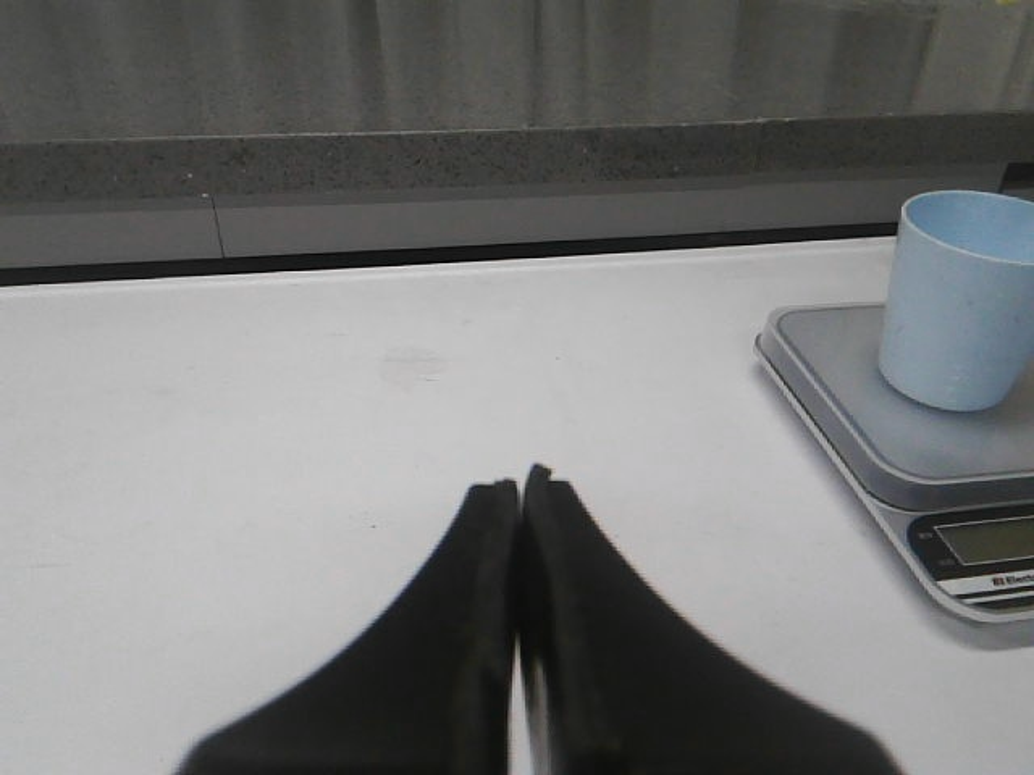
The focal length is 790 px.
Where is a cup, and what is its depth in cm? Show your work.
Pixel: (957, 346)
Endpoints: (947, 409), (980, 192)
Span in the image = √((980 − 947)² + (409 − 192)²) = 219 px
True span ≈ 10.3 cm
Distance from the camera = focal length × true span / span in the image = 790 × 10.3 / 219 = 37.2 cm
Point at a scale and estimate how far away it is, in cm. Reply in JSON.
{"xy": [942, 477], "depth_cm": 33.4}
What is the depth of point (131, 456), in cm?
38.8
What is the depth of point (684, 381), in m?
0.45
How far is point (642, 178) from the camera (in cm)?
55.2
